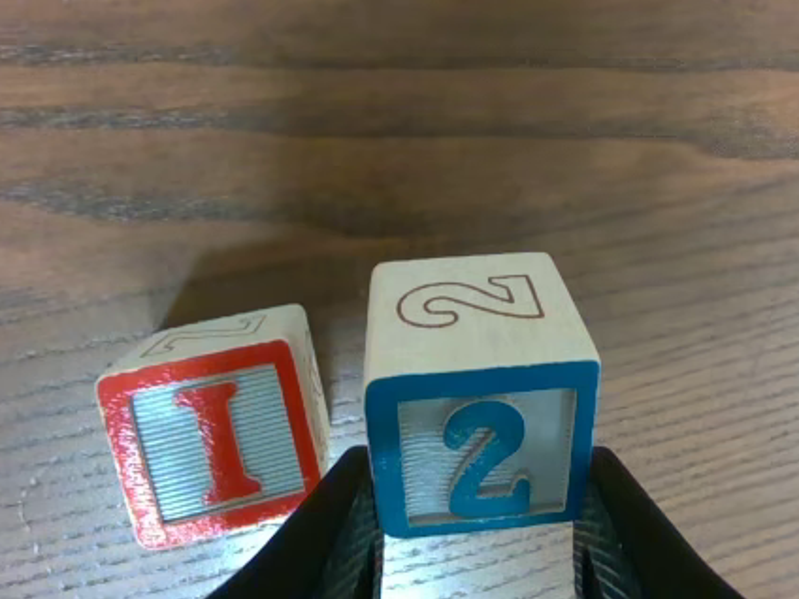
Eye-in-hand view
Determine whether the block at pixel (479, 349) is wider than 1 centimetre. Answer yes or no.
Yes.
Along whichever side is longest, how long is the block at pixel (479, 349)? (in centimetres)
4.0 centimetres.
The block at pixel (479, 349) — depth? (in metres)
0.078 metres.
